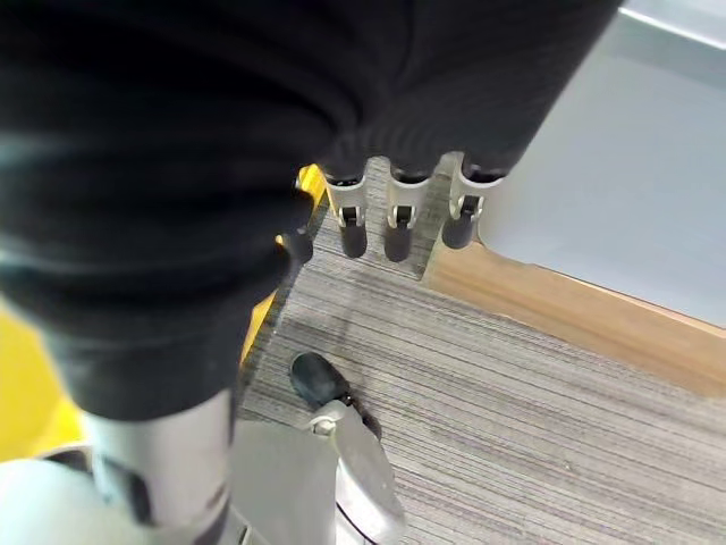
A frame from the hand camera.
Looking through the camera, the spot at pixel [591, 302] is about 512 mm away.
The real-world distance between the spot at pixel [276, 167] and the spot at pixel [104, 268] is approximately 40 mm.
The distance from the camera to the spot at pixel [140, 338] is 76 mm.
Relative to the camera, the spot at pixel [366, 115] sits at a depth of 102 mm.
